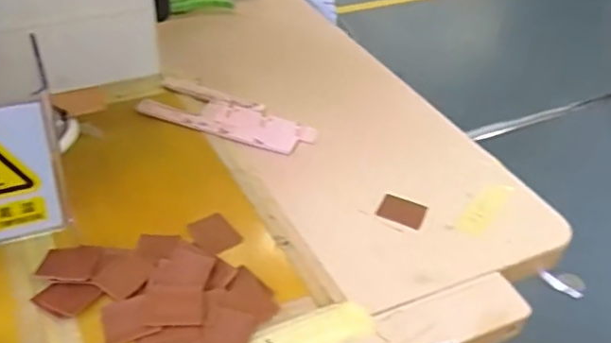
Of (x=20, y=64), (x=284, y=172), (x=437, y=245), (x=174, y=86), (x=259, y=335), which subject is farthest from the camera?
(x=174, y=86)

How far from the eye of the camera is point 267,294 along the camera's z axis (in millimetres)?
446

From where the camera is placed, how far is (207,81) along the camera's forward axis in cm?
67.7

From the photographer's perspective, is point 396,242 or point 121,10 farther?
point 396,242

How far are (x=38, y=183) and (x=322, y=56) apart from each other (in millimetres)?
467

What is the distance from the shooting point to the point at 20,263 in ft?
1.431

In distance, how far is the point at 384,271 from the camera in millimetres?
488

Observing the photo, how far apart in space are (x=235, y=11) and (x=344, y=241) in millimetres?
427

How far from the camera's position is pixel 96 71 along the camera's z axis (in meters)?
0.442

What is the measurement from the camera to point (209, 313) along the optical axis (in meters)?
0.422

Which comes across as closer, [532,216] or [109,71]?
[109,71]

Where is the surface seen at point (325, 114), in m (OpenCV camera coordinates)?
(0.021, -0.060, 0.643)

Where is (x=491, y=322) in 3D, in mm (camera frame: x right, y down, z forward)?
(138, 113, 461)

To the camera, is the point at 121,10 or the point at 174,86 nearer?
the point at 121,10

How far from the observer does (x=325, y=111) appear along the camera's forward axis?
2.120 feet

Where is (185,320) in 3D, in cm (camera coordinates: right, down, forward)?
(-8.3, 10.3, 41.3)

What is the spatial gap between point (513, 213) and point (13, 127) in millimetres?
413

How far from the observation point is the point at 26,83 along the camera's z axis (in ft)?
1.252

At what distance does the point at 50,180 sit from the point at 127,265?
10.1cm

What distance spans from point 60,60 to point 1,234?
0.127m

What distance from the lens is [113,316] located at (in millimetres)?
413

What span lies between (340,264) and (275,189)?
0.317 ft

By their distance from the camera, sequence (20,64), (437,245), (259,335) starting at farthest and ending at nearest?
(437,245) → (259,335) → (20,64)
